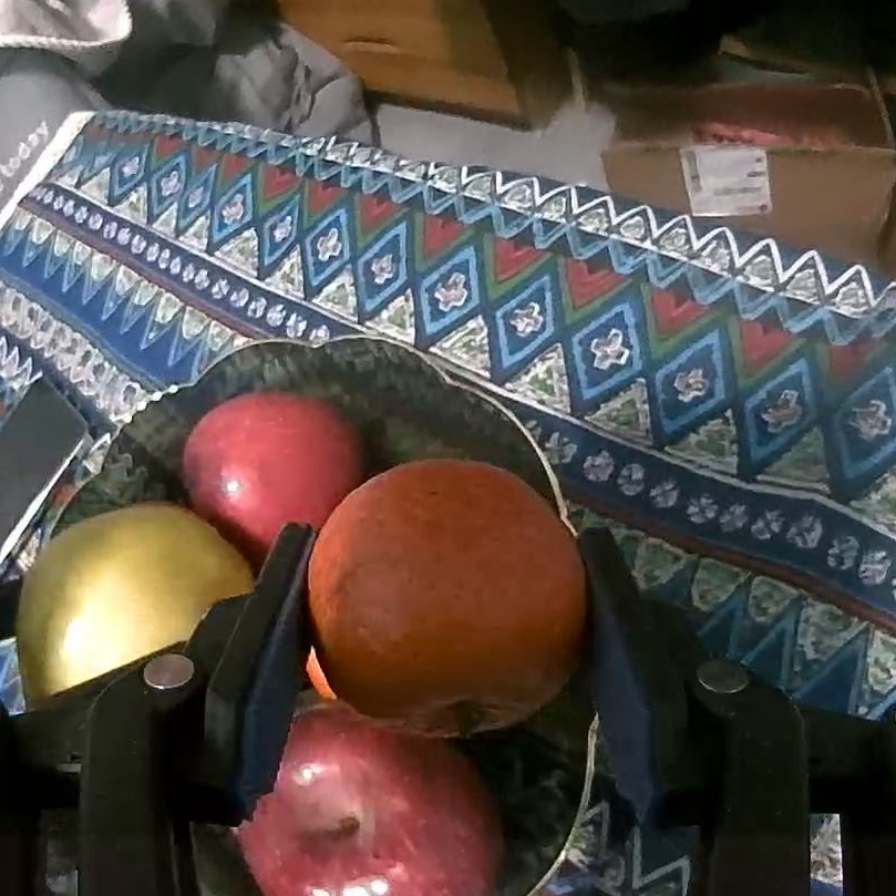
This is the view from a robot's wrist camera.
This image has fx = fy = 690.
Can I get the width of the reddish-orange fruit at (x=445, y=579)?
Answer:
1.6 in
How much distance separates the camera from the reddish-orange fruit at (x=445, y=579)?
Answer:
3.6 in
